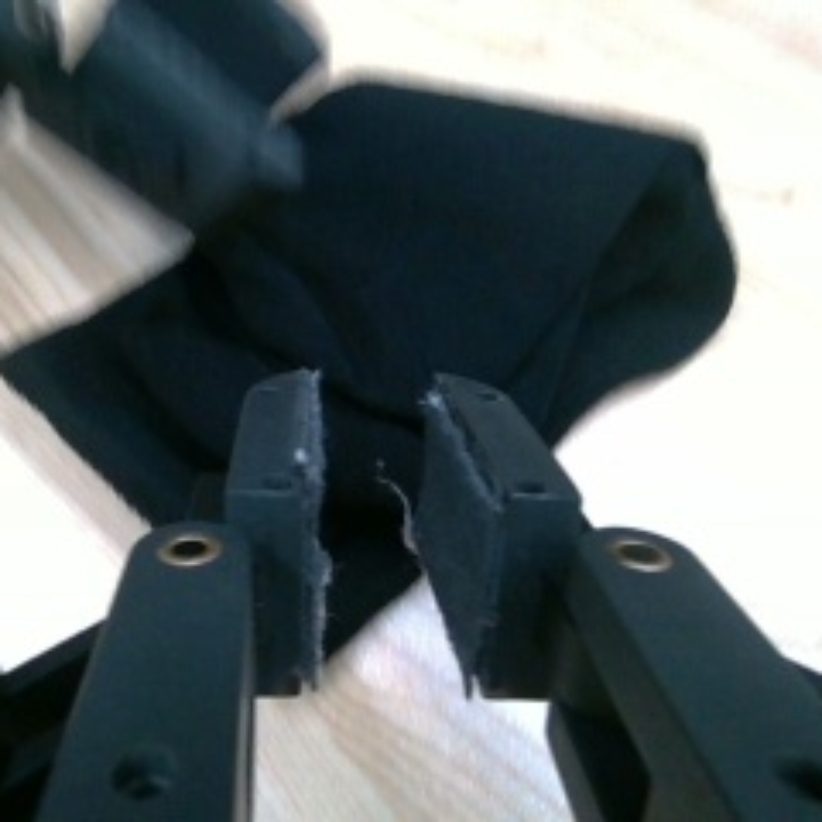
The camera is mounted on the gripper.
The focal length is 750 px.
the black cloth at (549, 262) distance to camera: 16.1cm
